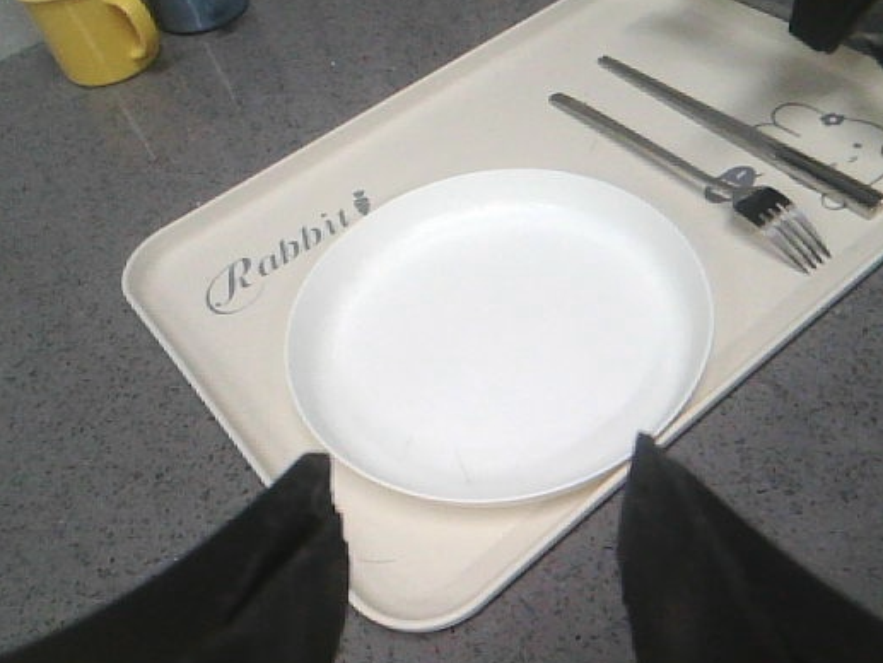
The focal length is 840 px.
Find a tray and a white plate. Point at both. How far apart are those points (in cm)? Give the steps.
Tray: at (212, 282), depth ~ 42.3 cm
White plate: at (491, 337), depth ~ 37.3 cm
Offset in the image plane ~ 14.3 cm
Depth offset = 42.3 - 37.3 = 5.0 cm
Total distance = sqrt(offset in the image plane**2 + depth offset**2) = sqrt(14.3**2 + 5.0**2) = 15.1 cm
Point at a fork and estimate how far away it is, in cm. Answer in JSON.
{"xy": [764, 205], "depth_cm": 38.4}
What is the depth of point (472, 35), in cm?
54.5
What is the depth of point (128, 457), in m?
0.36
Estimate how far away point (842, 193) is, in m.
0.40
